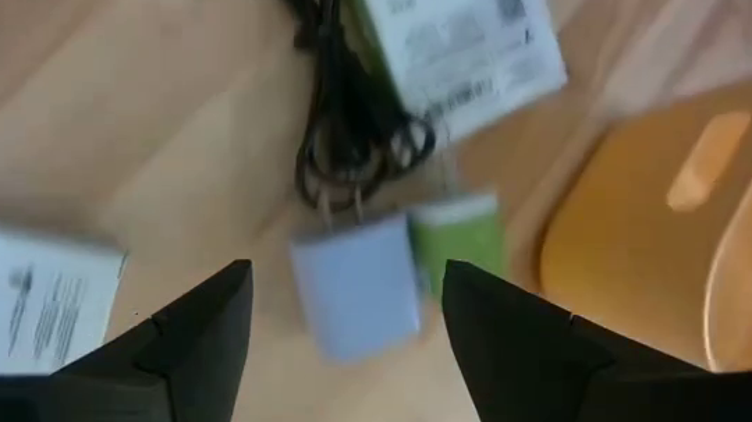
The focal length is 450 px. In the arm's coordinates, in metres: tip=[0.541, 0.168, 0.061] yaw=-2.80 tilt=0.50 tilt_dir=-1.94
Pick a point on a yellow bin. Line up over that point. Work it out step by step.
Yellow bin: at (652, 265)
Going straight down, the gripper lands at: (295, 263)
Offset right in the picture ≈ 0.118 m
Offset up in the picture ≈ 0.000 m
Picture right, in the arm's axes = (cos(yaw), sin(yaw)) = (cos(-2.80), sin(-2.80)) = (-0.942, -0.335)
Picture up, in the arm's axes = (-sin(yaw), cos(yaw)) = (0.335, -0.942)
Move = offset right × picture right + offset up × picture up = 0.118 × (-0.942, -0.335) + 0.000 × (0.335, -0.942) = (-0.111, -0.040) m
Goal = tip + move = (0.541, 0.168) + (-0.111, -0.040) = (0.430, 0.128) m
Distance to move = √((-0.111)² + (-0.040)²) = 0.118 m
Already lined up (within 0.02 m)? 0.118 ≥ 0.02, so no
